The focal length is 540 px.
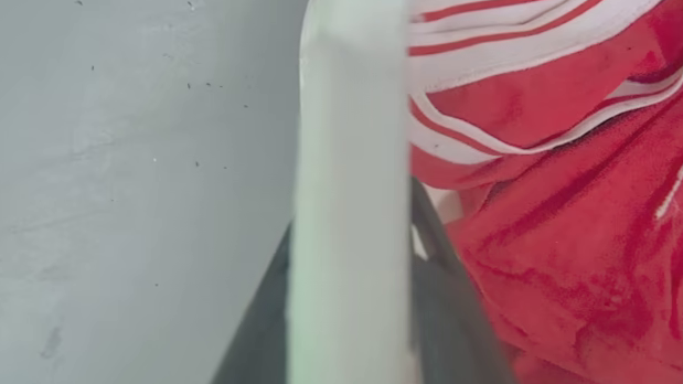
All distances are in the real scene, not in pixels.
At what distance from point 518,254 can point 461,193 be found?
4.0 cm

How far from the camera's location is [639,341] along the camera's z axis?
203mm

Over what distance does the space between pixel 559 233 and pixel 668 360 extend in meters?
0.064

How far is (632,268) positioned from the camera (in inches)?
8.20

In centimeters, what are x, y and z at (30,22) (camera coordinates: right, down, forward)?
(-11.7, -6.4, 20.7)

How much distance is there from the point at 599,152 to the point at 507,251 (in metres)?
0.055

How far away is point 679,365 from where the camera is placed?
8.28 inches

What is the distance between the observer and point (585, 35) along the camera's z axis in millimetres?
211

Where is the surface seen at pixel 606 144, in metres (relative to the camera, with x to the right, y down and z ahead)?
(0.107, -0.019, 0.213)

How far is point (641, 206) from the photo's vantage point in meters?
0.207

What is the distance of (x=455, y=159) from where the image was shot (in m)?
0.221

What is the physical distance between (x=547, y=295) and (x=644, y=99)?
0.087 meters

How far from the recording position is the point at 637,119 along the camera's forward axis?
21.1 cm

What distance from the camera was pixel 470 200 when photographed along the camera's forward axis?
24.3 cm

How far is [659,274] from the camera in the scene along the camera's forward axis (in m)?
0.202

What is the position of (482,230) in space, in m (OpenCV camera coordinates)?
(0.058, 0.016, 0.223)
